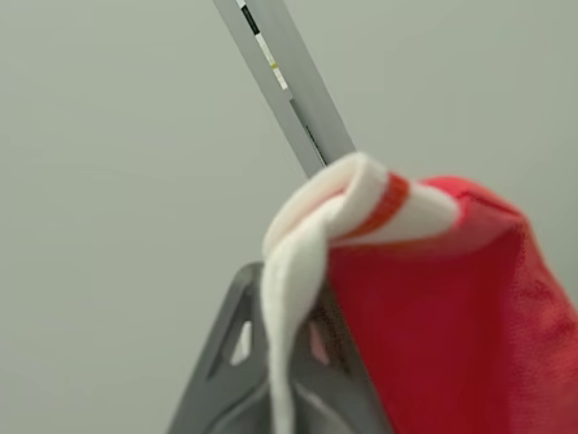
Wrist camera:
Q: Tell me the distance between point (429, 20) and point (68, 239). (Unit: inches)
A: Approx. 22.6 inches
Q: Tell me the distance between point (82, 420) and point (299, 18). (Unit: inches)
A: Approx. 20.4 inches
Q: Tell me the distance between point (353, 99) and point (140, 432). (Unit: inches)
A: Approx. 18.8 inches
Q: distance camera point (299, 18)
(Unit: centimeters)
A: Approx. 78.1 centimeters
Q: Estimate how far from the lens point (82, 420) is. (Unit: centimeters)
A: Approx. 59.6 centimeters
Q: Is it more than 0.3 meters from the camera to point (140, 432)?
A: Yes
